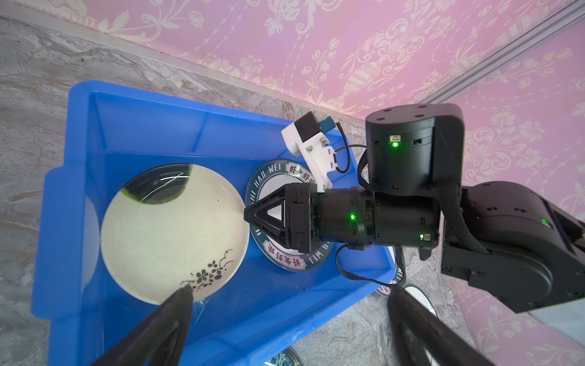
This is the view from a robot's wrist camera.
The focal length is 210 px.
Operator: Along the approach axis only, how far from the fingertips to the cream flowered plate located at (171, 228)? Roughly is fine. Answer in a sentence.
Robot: In the gripper's forward direction, the gap from the tips to the cream flowered plate located at (171, 228) measures 5in.
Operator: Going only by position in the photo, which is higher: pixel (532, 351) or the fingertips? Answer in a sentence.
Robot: In the photo, the fingertips appear higher than pixel (532, 351).
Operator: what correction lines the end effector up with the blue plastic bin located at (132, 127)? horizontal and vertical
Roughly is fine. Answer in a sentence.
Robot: Lining the jaws up with the blue plastic bin located at (132, 127) requires a translation of 6in left and 1in up.
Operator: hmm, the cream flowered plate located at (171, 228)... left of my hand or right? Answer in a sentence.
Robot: In the photo, the cream flowered plate located at (171, 228) is found to the left of the gripper.
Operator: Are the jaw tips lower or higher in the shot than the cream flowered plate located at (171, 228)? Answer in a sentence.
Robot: In the shot, the jaw tips appear lower than the cream flowered plate located at (171, 228).
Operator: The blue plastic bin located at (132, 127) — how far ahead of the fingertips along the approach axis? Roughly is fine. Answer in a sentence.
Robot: To be level with the blue plastic bin located at (132, 127), the gripper must still advance 6in.
